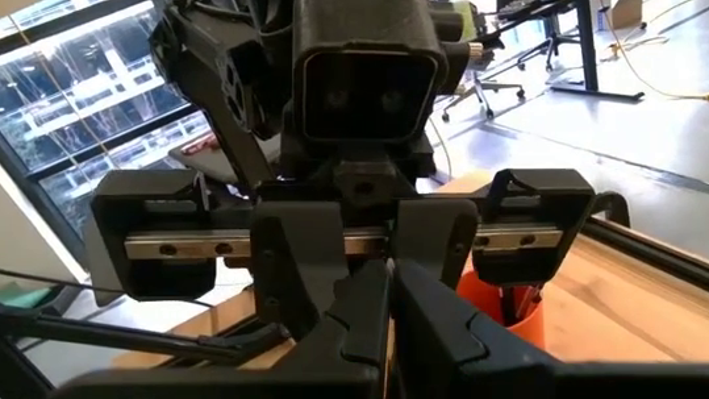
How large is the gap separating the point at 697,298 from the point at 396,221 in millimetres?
457

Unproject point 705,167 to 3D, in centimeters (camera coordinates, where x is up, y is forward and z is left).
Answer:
(14.6, 196.6, -163.1)

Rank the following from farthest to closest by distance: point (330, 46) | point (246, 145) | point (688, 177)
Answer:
point (688, 177) > point (246, 145) > point (330, 46)

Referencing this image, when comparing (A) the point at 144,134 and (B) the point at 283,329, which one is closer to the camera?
(B) the point at 283,329

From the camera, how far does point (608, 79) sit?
3192mm

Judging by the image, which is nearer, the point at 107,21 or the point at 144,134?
the point at 107,21

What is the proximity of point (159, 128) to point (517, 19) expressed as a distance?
2.653 meters

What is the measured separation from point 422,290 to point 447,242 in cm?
7.5

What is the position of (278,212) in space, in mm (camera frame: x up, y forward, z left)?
(-4, 142, 25)

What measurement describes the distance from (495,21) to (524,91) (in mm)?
1335

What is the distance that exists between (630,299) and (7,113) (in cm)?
376.0

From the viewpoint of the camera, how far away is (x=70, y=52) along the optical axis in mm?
2977

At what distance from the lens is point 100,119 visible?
3.158 metres

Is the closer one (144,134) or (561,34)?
(144,134)

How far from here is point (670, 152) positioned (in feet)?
7.142

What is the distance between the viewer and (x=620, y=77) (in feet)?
10.395

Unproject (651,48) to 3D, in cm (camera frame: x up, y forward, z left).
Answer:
(124.8, 349.1, -245.1)

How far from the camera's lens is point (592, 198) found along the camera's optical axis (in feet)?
0.550

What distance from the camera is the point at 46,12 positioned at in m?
2.858

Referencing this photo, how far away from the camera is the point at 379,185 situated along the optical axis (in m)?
0.158

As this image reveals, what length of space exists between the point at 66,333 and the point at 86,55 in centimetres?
319.8

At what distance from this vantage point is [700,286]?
1.473 ft

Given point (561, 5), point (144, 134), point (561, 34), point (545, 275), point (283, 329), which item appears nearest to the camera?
point (545, 275)
